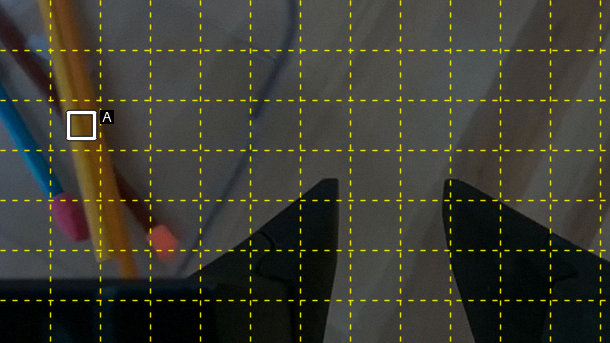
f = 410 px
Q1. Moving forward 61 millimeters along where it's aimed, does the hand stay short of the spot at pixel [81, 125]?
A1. yes

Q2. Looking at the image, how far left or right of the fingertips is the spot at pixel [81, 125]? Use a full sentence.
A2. The left-right offset of the spot at pixel [81, 125] with respect to the end effector is 147 millimeters to the left.

